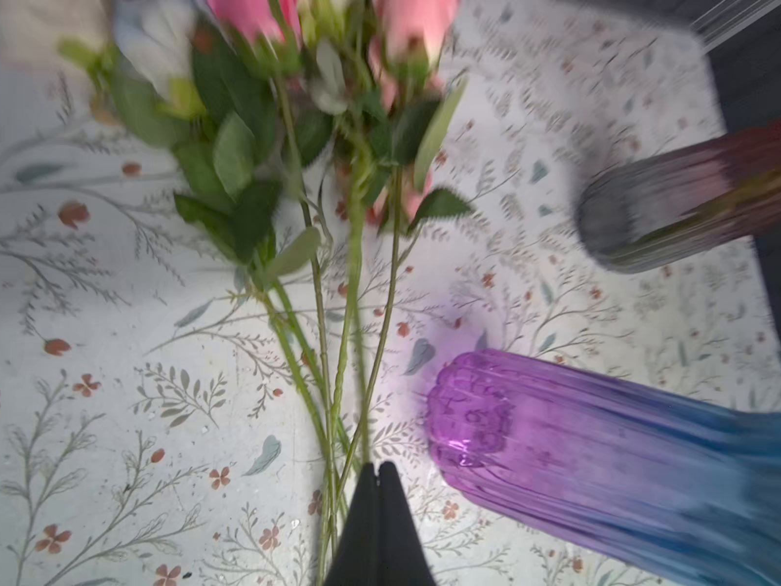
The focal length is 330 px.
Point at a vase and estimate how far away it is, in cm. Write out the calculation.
Position in the image: (667, 206)
Opposite edges: (704, 142), (733, 238)
Size in pixels = √((733 - 704)² + (238 - 142)²) = 100 px
Actual size ≈ 7.6 cm
Distance = focal length × actual size / size in pixels = 330 × 7.6 / 100 = 25.1 cm
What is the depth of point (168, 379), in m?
0.206
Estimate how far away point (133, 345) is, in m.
0.202
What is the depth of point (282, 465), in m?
0.222
